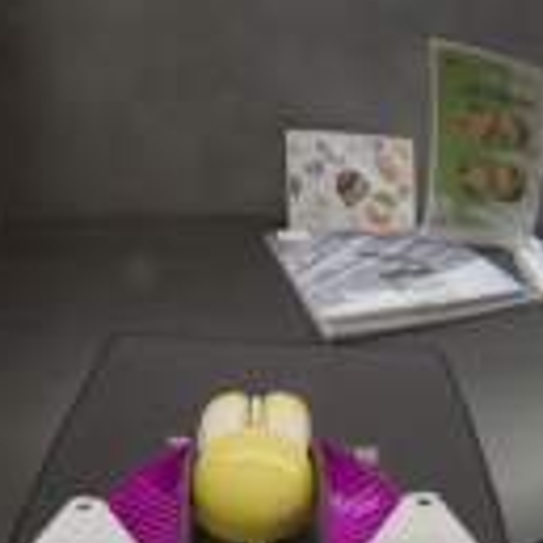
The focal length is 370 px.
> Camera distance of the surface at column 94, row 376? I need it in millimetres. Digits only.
270
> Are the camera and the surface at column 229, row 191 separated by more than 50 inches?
Nope
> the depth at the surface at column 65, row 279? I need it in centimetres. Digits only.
41.6
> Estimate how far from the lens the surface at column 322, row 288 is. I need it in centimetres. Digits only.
38.6
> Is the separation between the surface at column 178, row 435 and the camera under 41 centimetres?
Yep
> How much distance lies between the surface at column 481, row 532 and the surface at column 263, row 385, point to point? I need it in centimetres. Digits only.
19.7
